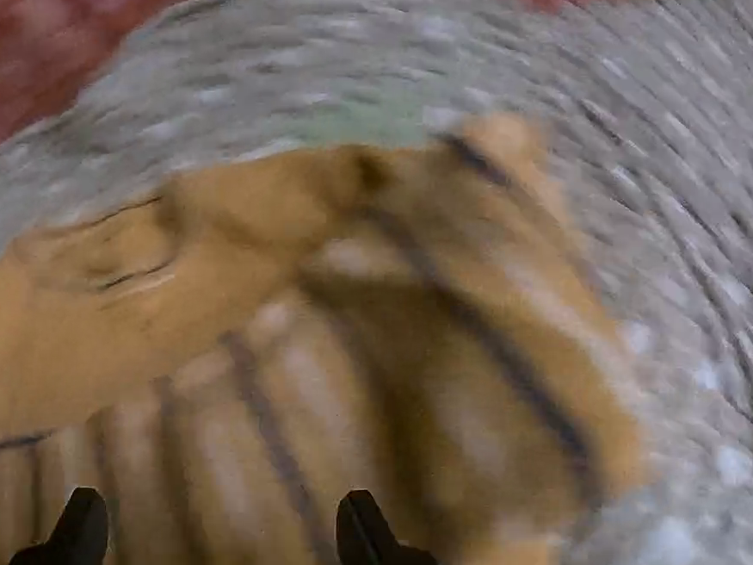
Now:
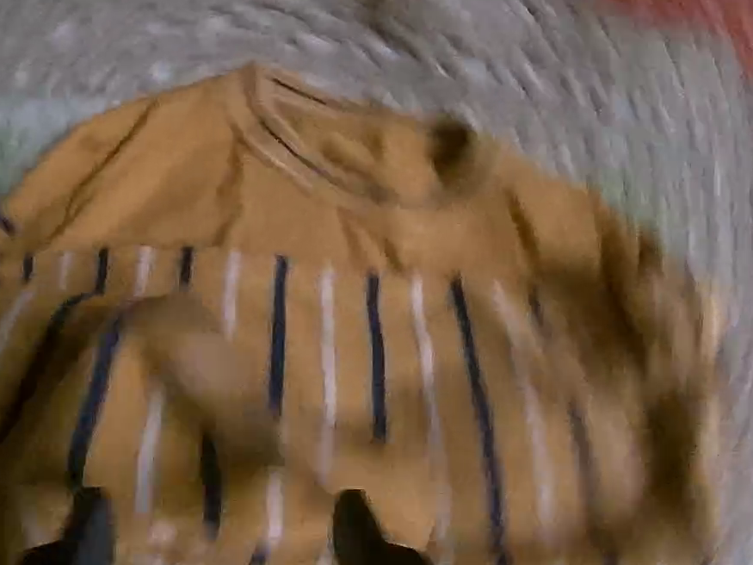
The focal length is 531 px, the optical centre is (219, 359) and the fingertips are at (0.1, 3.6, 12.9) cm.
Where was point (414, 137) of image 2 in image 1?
[142, 213]
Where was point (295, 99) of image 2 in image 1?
[63, 239]
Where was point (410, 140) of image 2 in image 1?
[138, 219]
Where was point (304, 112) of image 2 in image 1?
[69, 245]
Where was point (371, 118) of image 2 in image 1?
[115, 218]
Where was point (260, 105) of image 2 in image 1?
[32, 264]
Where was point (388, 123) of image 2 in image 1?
[127, 213]
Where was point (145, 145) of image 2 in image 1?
out of view
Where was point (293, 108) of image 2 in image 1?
[63, 247]
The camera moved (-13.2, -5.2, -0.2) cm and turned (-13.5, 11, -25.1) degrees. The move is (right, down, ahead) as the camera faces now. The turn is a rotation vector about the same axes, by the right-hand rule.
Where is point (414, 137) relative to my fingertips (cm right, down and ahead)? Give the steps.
In image 1: (142, 213)
Lens distortion: too large to triangulate
Depth by eye ≈ 26.2 cm
Right of the camera ≈ 10.8 cm
Down from the camera ≈ -12.3 cm
From the fingertips = (right, down, depth) - fingertips = (10.8, -12.3, 26.2) - (0.1, 3.6, 12.9) = (10.7, -15.9, 13.3) cm
Between the fingers? no
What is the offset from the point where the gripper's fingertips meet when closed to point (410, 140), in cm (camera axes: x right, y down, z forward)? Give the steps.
In image 1: (138, 219)
Lens distortion: too large to triangulate
Depth by eye ≈ 26.3 cm
Right of the camera ≈ 10.6 cm
Down from the camera ≈ -12.1 cm
From the fingertips = (right, down, depth) - fingertips = (10.6, -12.1, 26.3) - (0.1, 3.6, 12.9) = (10.5, -15.7, 13.4) cm
Between the fingers? no
